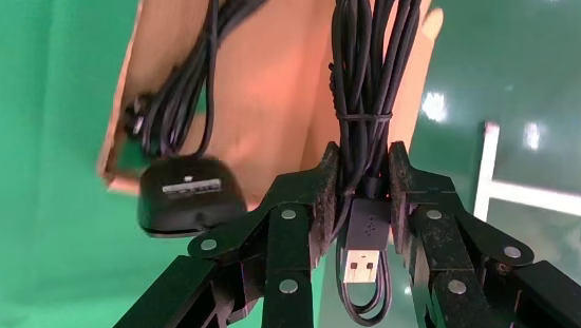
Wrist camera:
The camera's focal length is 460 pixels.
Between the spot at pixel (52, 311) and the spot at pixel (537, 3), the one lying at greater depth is the spot at pixel (537, 3).
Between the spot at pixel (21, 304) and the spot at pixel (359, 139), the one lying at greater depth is the spot at pixel (21, 304).
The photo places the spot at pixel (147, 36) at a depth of 37.1 centimetres.
